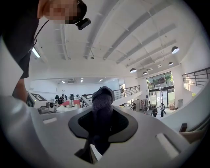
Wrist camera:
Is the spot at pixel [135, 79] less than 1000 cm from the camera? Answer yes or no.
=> yes
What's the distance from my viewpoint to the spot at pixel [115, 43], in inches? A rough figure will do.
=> approximately 96 in
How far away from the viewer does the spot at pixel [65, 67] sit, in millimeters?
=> approximately 2555 mm
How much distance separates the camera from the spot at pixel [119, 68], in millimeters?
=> approximately 4711 mm
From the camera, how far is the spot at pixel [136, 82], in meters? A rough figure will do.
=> approximately 6.04 m
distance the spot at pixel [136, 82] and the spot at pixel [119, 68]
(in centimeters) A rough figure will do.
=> approximately 333 cm
